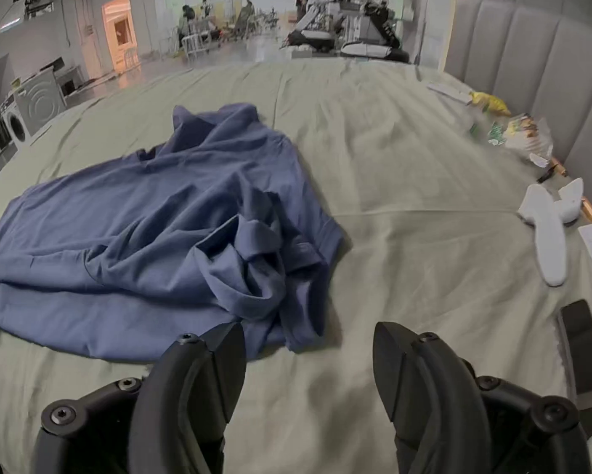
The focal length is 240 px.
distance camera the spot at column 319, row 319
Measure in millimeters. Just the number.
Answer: 162
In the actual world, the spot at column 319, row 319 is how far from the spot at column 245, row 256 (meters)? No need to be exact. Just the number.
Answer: 0.07
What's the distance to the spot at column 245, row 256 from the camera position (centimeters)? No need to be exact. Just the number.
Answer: 17
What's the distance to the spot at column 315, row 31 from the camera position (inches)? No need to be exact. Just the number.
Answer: 106
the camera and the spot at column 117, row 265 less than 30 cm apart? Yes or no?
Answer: yes
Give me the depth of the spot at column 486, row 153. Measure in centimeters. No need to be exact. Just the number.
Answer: 29
